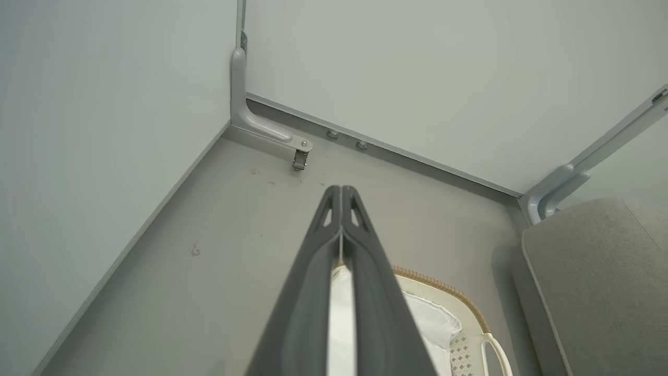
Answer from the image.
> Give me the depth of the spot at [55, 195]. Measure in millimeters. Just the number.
224
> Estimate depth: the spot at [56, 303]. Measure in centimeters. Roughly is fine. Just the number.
26
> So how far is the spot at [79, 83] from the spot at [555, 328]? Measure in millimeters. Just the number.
794
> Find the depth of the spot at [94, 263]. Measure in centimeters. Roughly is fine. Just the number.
31
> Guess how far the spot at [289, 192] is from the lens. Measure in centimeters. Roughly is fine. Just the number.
63
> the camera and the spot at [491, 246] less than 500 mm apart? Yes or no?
No
